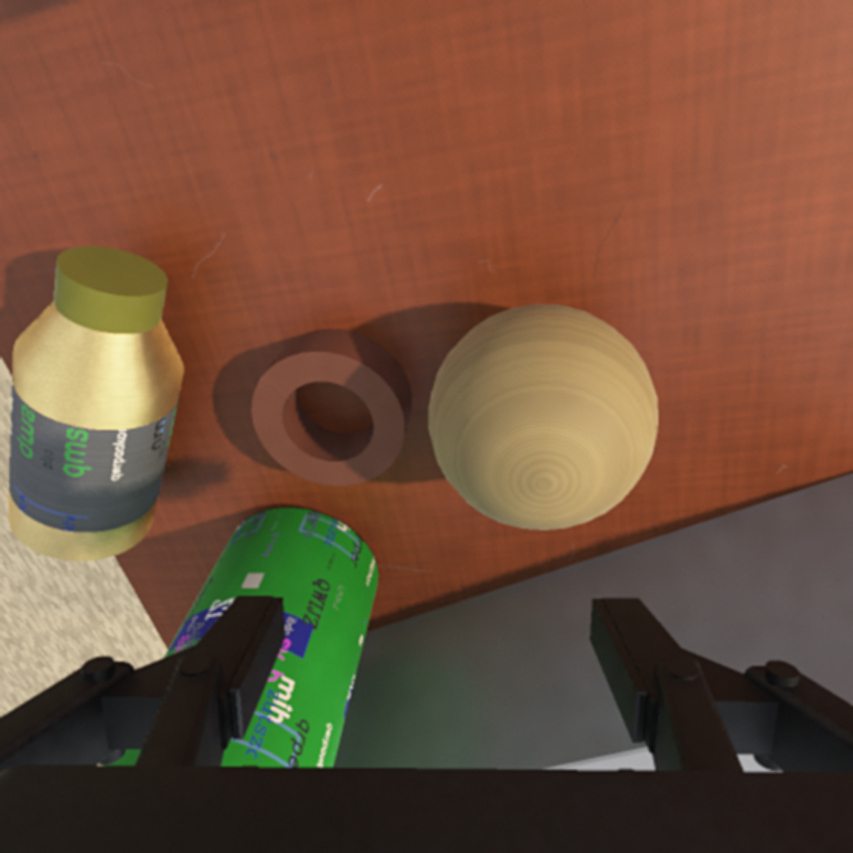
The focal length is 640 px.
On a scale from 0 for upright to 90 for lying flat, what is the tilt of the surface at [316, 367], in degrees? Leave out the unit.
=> 90
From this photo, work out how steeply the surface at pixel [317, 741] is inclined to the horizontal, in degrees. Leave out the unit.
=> 90
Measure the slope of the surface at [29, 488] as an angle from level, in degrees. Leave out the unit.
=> 18
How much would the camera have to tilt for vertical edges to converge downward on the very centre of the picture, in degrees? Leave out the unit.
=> 32
